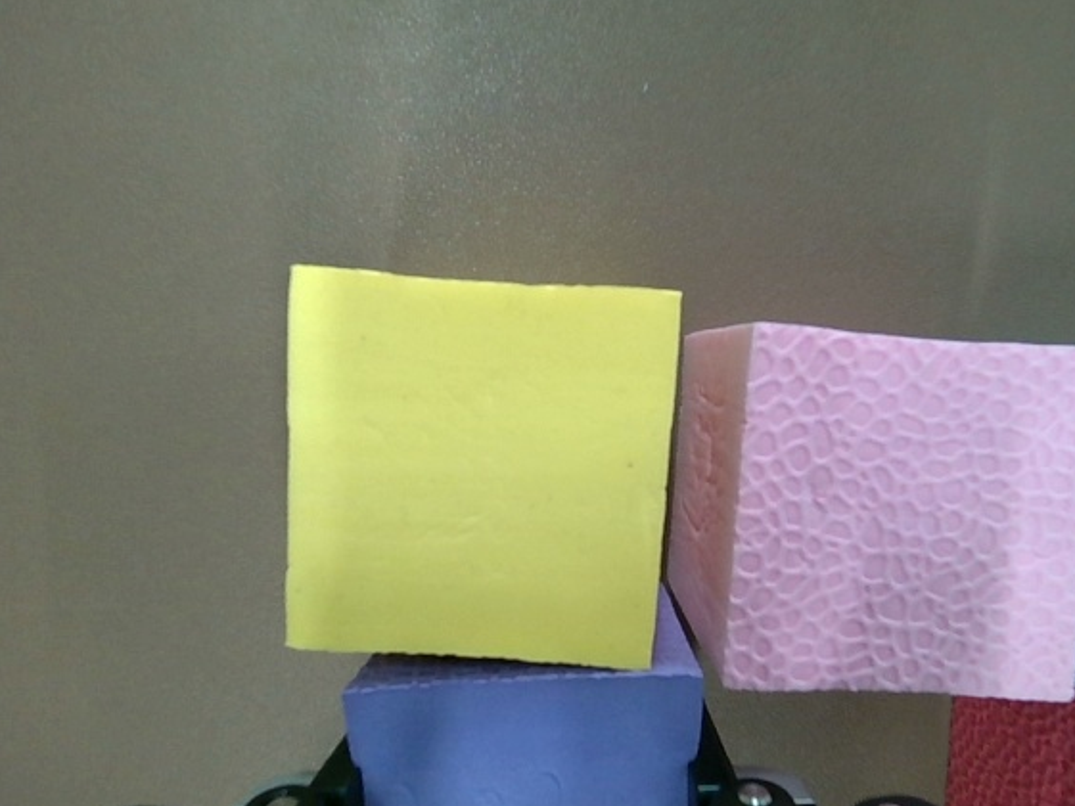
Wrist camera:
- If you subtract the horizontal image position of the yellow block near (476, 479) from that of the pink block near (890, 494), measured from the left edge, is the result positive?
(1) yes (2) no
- 1
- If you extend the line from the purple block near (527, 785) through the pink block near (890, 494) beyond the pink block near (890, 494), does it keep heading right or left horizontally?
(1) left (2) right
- 2
